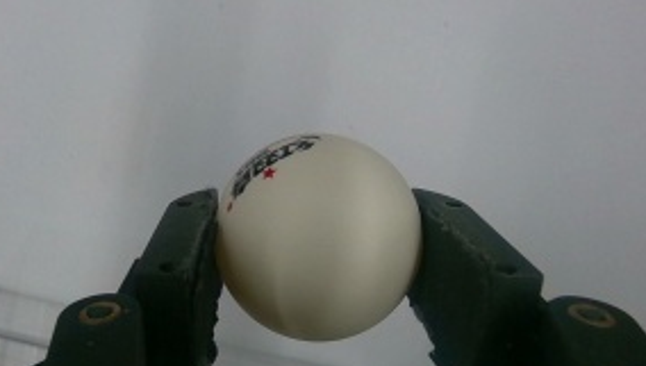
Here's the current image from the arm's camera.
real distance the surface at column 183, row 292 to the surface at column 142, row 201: 9 inches.
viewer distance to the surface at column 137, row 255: 11 inches.
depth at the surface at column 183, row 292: 3 inches.
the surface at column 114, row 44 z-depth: 11 inches.
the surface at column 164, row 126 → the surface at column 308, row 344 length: 6 inches.
